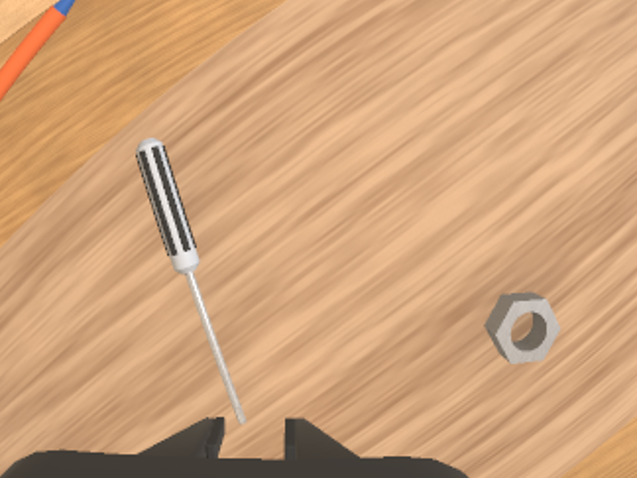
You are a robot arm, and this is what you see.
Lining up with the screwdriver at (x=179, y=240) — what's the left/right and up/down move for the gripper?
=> 0.042 m to the left, 0.041 m up
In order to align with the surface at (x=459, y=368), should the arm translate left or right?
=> right
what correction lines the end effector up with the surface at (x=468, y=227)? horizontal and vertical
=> 0.097 m to the right, 0.047 m up
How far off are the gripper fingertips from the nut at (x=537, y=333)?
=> 0.181 m
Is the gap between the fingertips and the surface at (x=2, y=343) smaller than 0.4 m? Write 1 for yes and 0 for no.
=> 1
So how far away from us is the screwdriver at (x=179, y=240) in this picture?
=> 0.233 m
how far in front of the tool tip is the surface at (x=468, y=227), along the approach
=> 0.124 m
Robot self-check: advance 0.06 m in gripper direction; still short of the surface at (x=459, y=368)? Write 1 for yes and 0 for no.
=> 1
